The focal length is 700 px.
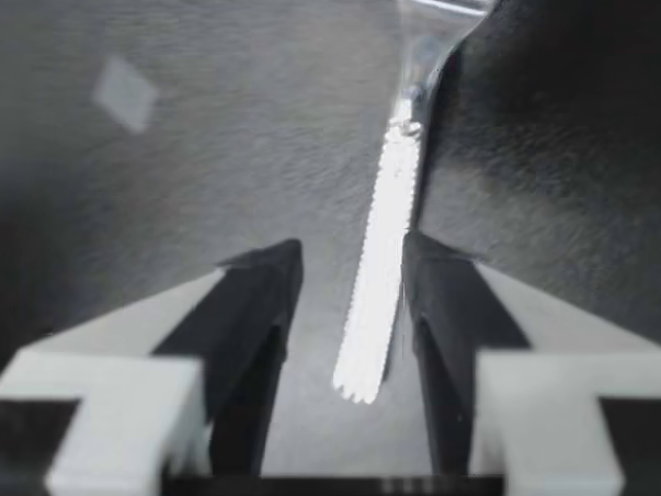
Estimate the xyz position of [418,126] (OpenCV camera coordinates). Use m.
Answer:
(0.021, -0.030, 0.171)

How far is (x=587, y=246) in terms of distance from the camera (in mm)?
170

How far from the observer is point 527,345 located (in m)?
0.069

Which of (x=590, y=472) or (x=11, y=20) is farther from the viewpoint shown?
(x=11, y=20)

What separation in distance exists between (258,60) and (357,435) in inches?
5.06

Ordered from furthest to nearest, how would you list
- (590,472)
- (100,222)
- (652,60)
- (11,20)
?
(100,222), (11,20), (652,60), (590,472)

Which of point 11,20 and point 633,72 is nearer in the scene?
point 633,72

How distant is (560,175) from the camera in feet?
0.538

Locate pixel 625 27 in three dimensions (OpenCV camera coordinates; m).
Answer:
(0.060, -0.045, 0.143)

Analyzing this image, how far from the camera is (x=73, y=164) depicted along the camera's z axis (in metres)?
0.233

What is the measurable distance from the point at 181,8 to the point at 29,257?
132 millimetres

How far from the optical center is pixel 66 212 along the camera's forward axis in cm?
24.7

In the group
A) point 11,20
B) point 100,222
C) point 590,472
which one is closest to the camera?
point 590,472

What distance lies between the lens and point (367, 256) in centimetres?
19.6

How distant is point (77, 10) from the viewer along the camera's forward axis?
0.201 meters

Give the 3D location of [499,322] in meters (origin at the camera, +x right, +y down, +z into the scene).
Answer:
(0.018, 0.008, 0.075)

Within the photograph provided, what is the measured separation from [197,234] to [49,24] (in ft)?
0.249

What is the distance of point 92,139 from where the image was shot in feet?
0.732

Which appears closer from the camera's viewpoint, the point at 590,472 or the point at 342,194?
the point at 590,472

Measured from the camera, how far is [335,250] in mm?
203

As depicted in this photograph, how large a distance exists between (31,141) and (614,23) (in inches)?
7.27

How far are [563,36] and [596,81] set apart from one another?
0.012m

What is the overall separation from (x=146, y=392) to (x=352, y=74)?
0.414 feet
